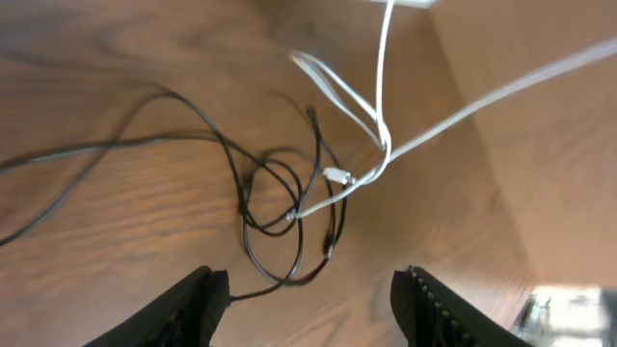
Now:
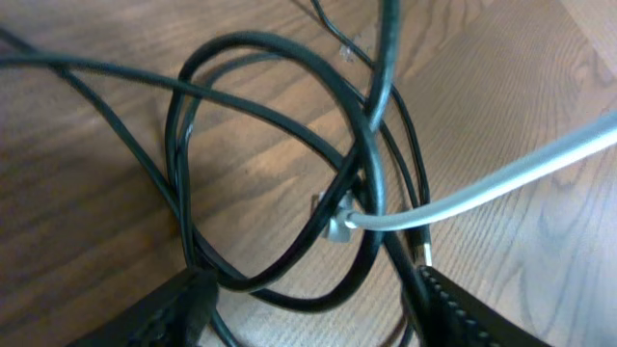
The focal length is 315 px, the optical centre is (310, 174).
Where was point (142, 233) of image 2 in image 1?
[227, 202]
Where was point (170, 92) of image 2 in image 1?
[249, 154]
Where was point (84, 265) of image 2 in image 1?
[208, 206]
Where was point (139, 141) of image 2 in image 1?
[234, 170]
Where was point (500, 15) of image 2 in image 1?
[430, 151]
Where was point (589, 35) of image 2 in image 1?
[498, 176]
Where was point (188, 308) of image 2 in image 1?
on the gripper
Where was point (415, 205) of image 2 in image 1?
[332, 232]
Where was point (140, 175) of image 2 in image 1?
[231, 182]
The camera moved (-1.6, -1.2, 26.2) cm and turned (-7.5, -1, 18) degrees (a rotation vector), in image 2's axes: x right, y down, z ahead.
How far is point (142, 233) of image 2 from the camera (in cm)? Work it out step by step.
Match in image 1: (227, 202)
Lens distortion: small
Corrected for the turn = (227, 202) rotated by (7.5, 1, -18) degrees = (240, 184)
Shift in x = 240 − 142 = 98 px
Pixels from centre = 240 − 310 = -70 px
Depth = (focal length × move right − pixels from centre × move ahead) / shift = (315 × (-1.6) − (-70) × 26.2) / 98 = (-504 − (-1834)) / 98 = 1330 / 98 = 13.6 cm
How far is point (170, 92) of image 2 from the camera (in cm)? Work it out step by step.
Match in image 1: (249, 154)
Lens distortion: small
Corrected for the turn = (249, 154) rotated by (7.5, 1, -18) degrees = (244, 132)
Shift in x = 244 − 170 = 74 px
Pixels from centre = 244 − 310 = -66 px
Depth = (focal length × move right − pixels from centre × move ahead) / shift = (315 × (-1.6) − (-66) × 26.2) / 74 = (-504 − (-1729.2)) / 74 = 1225.2 / 74 = 16.6 cm
